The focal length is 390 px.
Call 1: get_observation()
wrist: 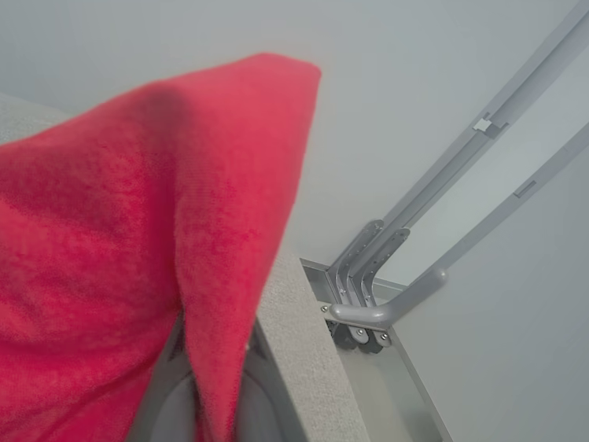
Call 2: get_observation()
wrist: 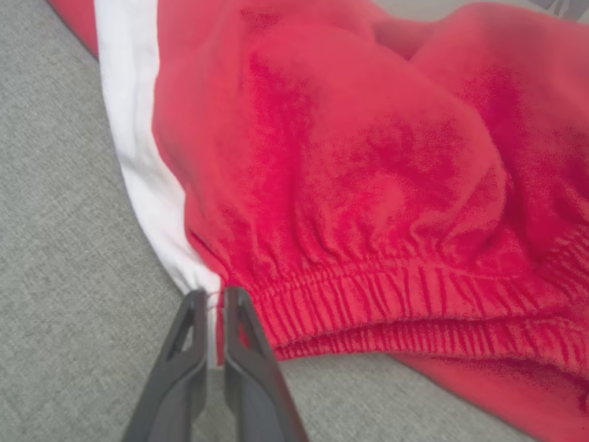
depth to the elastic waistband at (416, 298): 4.4 inches
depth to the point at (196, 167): 4.4 inches
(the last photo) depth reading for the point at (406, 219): 4.6 inches
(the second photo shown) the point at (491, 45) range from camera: 5.2 inches
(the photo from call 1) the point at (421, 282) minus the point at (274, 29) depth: 10.1 inches
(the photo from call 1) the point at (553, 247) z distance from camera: 27.8 inches
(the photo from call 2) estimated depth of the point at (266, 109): 4.6 inches
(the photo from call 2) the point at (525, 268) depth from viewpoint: 4.9 inches
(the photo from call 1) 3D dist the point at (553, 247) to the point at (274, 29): 21.9 inches
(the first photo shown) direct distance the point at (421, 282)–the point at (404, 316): 3.3 inches
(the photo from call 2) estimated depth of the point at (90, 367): 4.3 inches
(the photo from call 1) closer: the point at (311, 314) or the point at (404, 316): the point at (311, 314)
